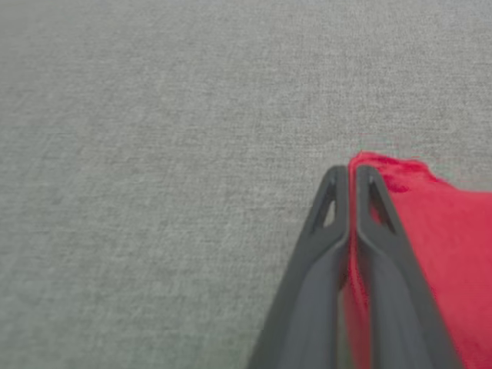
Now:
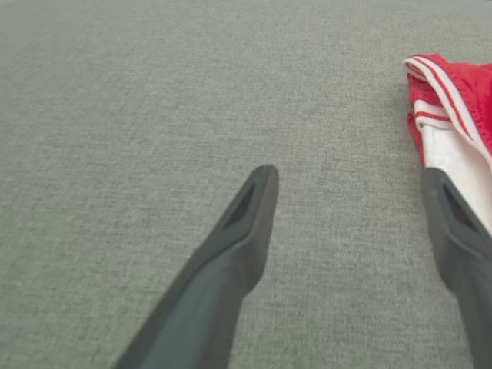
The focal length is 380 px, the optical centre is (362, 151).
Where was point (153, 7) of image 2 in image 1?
[58, 76]
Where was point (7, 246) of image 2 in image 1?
out of view
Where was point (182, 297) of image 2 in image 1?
on the gripper
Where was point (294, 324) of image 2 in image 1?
out of view
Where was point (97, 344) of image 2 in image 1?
out of view
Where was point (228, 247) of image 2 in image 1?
on the gripper
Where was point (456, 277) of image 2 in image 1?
on the gripper
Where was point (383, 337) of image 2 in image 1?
out of view
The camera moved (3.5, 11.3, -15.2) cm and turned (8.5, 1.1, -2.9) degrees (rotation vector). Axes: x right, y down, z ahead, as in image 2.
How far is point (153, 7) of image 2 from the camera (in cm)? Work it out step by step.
Same point in image 1: (58, 76)
Lens distortion: too large to triangulate
Estimated depth ≈ 33.7 cm
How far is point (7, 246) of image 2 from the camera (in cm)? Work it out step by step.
Same point in image 1: out of view, so can't triangulate
Estimated depth ≈ 15.1 cm
